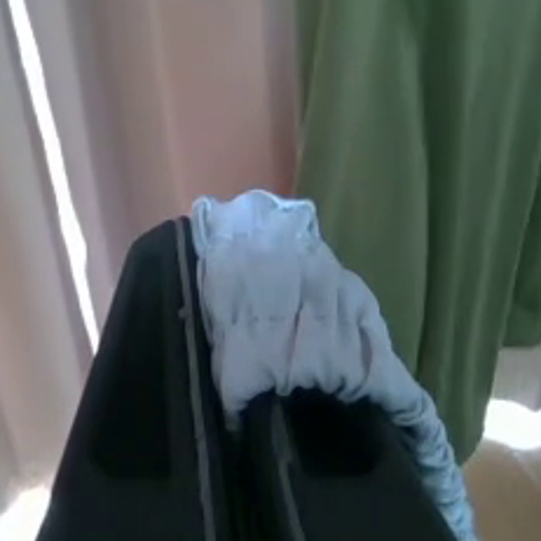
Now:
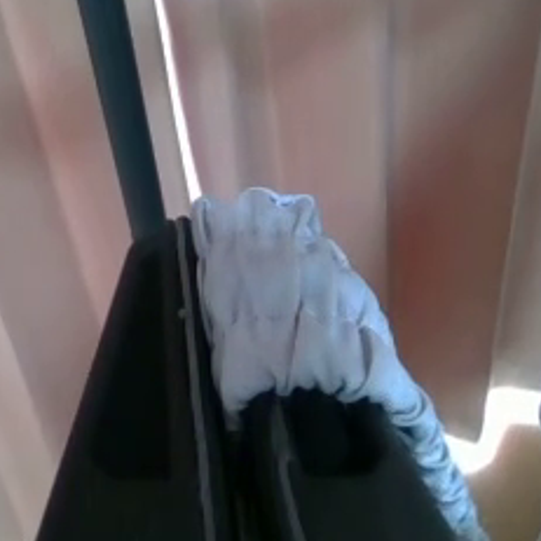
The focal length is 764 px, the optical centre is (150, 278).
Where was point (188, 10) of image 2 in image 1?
out of view
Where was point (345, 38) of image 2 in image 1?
out of view
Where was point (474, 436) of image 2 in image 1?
hidden
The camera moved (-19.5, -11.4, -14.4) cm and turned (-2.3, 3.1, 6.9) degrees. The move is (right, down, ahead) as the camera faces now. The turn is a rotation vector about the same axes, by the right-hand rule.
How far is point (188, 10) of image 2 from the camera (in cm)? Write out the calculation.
Match in image 1: out of view, so can't triangulate
Estimated depth ≈ 56.8 cm
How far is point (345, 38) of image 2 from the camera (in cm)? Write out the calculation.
Match in image 1: out of view, so can't triangulate
Estimated depth ≈ 62.5 cm
